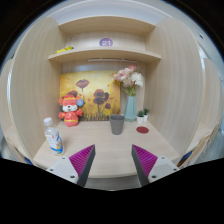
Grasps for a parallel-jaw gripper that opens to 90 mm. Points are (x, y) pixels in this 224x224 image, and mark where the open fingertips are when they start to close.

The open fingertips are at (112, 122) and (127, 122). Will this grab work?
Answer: No

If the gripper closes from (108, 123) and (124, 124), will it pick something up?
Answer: Yes

